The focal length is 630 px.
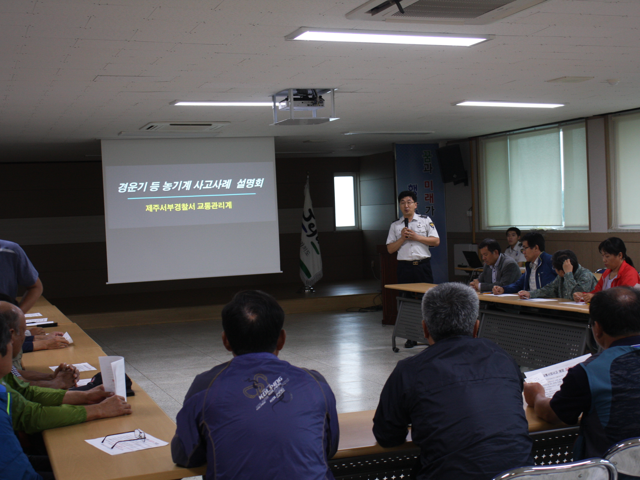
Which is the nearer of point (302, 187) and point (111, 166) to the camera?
point (111, 166)

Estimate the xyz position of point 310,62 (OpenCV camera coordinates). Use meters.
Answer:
(-0.07, -1.30, 4.58)

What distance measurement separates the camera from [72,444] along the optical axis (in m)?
2.10

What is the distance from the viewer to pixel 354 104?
21.3 ft

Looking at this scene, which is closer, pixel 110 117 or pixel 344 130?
pixel 110 117

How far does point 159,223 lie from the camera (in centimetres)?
795

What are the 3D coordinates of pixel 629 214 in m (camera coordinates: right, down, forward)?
(3.87, -0.31, 7.74)

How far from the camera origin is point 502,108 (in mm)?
7208

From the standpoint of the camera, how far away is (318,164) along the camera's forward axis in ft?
42.5

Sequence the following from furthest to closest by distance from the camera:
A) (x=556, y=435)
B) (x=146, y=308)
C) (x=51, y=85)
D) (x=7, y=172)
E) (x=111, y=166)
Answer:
(x=7, y=172) > (x=146, y=308) > (x=111, y=166) > (x=51, y=85) > (x=556, y=435)

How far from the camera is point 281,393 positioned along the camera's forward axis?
1.75m

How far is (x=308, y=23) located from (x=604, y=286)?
3.23 m

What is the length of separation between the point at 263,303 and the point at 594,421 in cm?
112

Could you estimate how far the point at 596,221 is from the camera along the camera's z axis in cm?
811

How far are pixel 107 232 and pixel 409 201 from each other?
3.74 meters

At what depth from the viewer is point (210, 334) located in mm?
8143

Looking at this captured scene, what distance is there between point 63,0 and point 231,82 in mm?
2141

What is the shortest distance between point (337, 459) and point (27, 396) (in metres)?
1.23

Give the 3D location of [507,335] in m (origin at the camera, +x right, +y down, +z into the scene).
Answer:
(1.65, 0.85, 5.48)

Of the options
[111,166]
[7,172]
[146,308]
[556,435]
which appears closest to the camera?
[556,435]

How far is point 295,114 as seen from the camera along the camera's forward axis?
6523 mm

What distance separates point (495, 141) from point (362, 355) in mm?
4938

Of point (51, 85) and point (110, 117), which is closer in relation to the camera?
point (51, 85)
